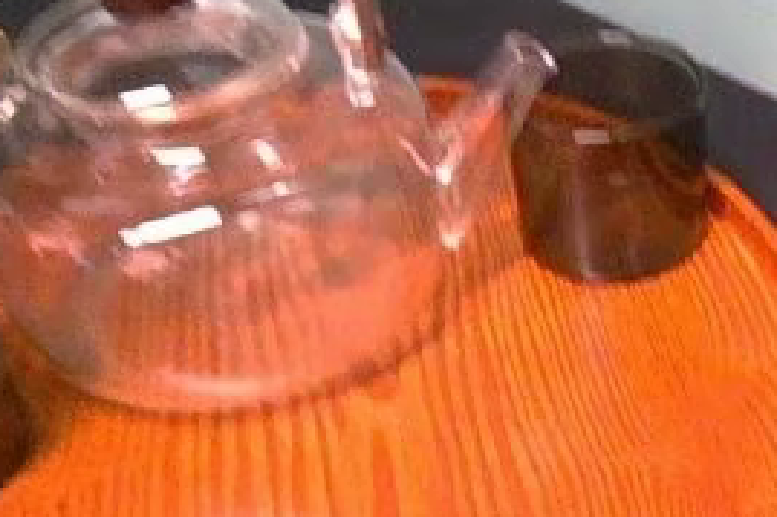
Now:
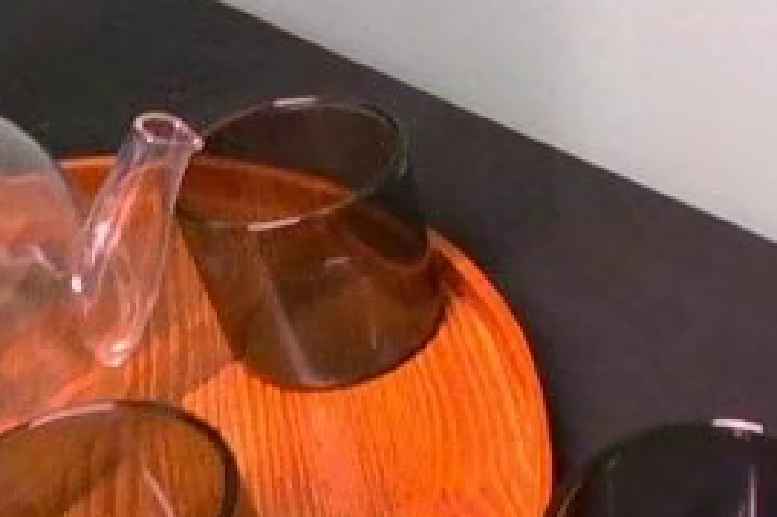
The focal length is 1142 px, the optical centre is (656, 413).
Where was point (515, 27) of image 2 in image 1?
out of view
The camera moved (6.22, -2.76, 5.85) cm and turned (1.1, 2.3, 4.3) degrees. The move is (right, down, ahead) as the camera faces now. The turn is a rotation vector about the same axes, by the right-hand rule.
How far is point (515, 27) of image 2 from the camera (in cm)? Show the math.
Same point in image 1: out of view, so can't triangulate
Estimated depth ≈ 43.3 cm
